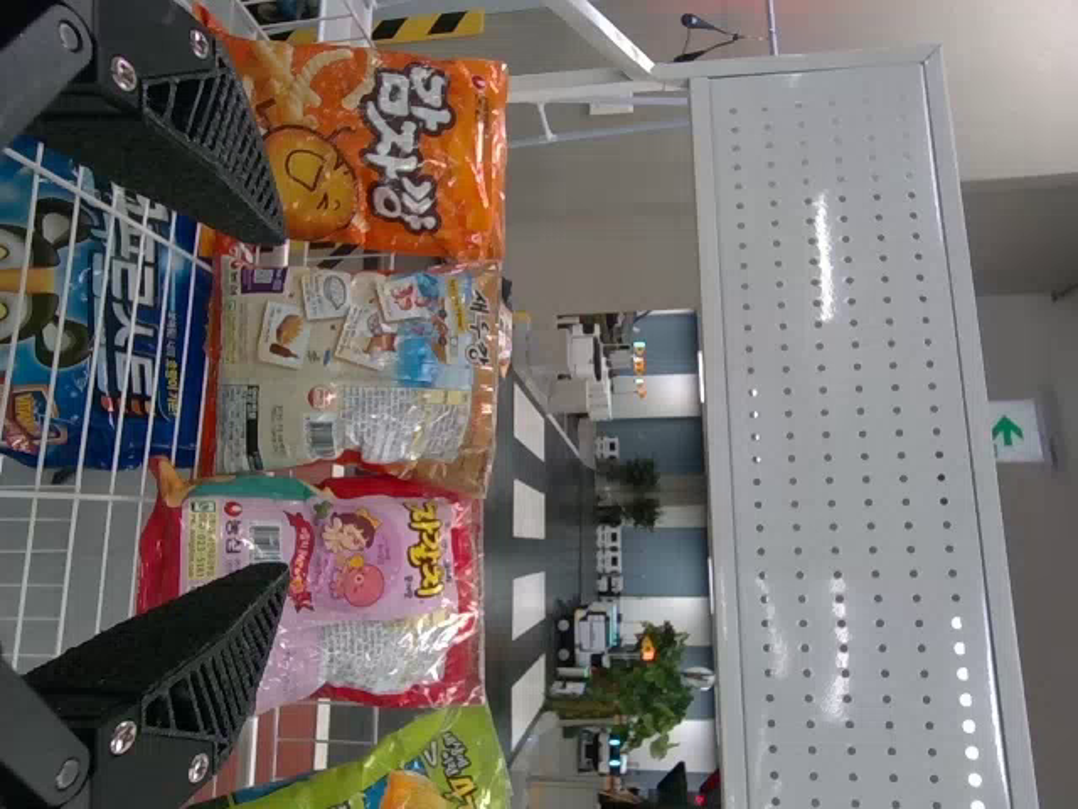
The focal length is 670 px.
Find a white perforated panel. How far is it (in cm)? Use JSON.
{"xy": [843, 422], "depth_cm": 46.5}
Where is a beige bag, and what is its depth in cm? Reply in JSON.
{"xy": [357, 363], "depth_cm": 43.4}
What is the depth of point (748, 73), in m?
0.52
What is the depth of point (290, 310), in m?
0.43
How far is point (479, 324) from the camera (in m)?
0.47
